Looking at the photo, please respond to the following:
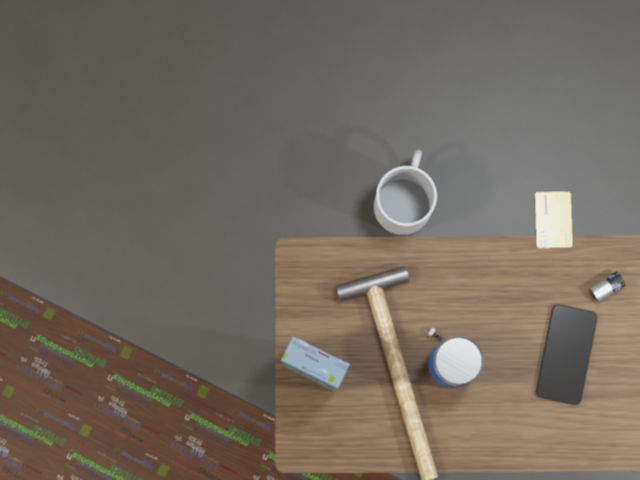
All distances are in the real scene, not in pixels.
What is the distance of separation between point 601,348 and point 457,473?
0.293m

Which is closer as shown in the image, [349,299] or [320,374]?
[320,374]

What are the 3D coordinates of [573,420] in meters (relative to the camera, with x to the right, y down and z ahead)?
(0.387, 0.276, 2.503)

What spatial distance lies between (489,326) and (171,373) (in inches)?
36.13

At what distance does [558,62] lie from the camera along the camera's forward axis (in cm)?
257.3

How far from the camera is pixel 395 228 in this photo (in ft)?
8.143

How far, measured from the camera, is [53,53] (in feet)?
8.431

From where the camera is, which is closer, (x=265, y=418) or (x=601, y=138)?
(x=601, y=138)

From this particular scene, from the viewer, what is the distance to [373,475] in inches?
126.64

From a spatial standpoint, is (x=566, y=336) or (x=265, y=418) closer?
(x=566, y=336)

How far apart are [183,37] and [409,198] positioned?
436mm

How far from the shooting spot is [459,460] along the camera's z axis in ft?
8.183

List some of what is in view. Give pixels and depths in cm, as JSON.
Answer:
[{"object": "battery", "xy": [607, 286], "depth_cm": 250.2}, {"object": "hammer", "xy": [394, 356], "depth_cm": 248.8}]

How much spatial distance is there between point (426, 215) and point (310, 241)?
18.4 centimetres

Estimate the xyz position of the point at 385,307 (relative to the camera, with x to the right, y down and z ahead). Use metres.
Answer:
(0.100, 0.103, 2.500)

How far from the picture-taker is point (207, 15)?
2579mm

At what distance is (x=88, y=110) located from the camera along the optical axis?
255.9 cm

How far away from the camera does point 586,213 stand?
2.543 metres
